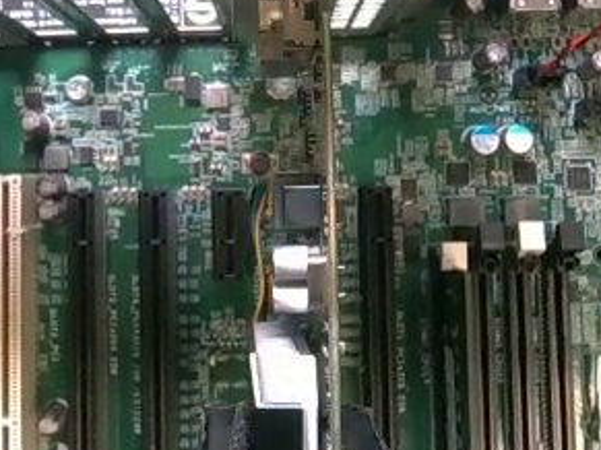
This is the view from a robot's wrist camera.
Query: What depth does the camera see pixel [54, 267] at?
[A] 469 millimeters
[B] 233 millimeters
Result: B
Query: Depth to pixel [50, 372], please.
[A] 234 millimeters
[B] 393 millimeters
Result: A
Query: Distance of pixel [416, 166] from the lens?
[A] 235 millimeters
[B] 490 millimeters
Result: A
Query: Compute the depth of pixel [420, 221] in camera coordinates.
[A] 114 millimeters
[B] 236 millimeters
Result: B
Query: Depth estimate for pixel [38, 298], please.
[A] 233 millimeters
[B] 470 millimeters
Result: A
Query: Estimate how far from the lens pixel [93, 285] is.
[A] 359 millimeters
[B] 232 millimeters
[C] 150 millimeters
Result: B
